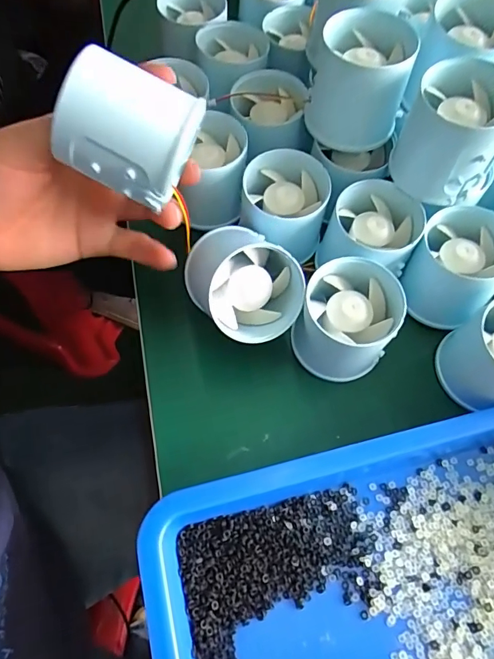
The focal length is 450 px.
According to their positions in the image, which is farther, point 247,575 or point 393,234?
point 393,234

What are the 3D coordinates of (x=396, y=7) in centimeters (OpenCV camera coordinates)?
(8.9, -19.2, 26.7)

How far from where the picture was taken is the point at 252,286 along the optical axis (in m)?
0.238

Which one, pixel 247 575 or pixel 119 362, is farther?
pixel 119 362

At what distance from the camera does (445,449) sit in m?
0.247

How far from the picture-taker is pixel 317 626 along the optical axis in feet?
0.696

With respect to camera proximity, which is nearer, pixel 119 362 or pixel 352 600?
pixel 352 600

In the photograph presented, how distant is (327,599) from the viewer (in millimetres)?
216

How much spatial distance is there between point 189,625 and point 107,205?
8.28 inches

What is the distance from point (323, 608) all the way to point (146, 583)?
85mm

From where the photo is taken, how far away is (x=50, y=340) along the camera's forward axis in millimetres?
937

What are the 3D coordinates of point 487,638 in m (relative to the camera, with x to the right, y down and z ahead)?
(0.113, 0.144, 0.211)

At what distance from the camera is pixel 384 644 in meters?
0.210

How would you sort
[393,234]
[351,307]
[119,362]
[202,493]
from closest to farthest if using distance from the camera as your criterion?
[202,493] → [351,307] → [393,234] → [119,362]

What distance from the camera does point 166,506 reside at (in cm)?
21.1

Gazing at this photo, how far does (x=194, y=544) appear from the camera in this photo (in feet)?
0.726

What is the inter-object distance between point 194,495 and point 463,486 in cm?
14.3

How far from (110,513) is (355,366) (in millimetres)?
257

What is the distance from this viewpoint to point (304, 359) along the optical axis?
257 millimetres

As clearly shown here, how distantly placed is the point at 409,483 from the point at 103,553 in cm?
27.3

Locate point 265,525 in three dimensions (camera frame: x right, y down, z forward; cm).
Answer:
(0.9, 9.8, 22.8)

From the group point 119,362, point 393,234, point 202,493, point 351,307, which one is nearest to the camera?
point 202,493
